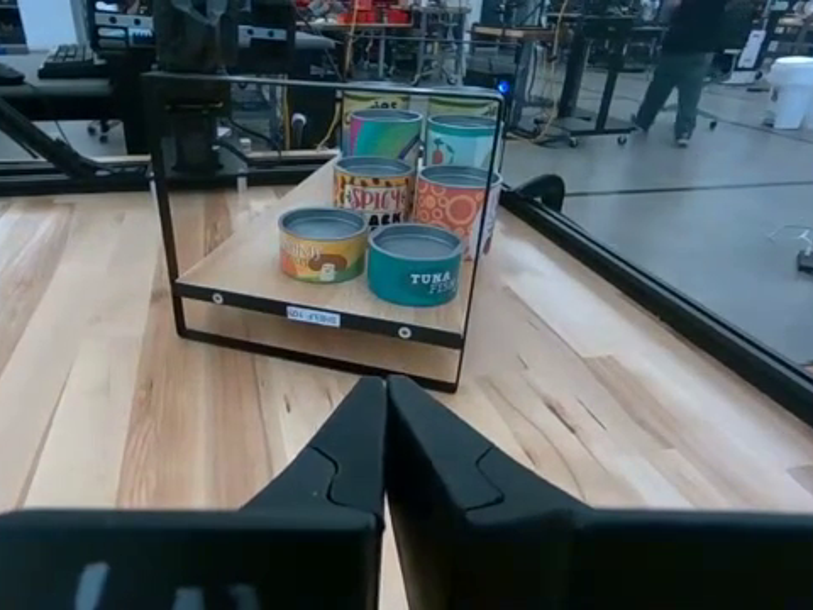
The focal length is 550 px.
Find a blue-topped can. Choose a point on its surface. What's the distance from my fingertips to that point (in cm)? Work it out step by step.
Where the fingertips would meet: at (383, 402), depth ≈ 10.9 cm
Blue-topped can: at (415, 251), depth ≈ 37.6 cm
Forward = object depth − fingertip depth = 37.6 − 10.9 = 26.7 cm
Right of the fingertips ≈ 4.8 cm
Down from the fingertips ≈ -5.8 cm
Straight-line distance = √(forward² + right² + down²) = √(26.7² + 4.8² + (-5.8)²) = 27.7 cm
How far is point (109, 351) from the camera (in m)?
0.40
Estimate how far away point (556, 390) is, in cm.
36.7
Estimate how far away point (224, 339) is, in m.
0.42
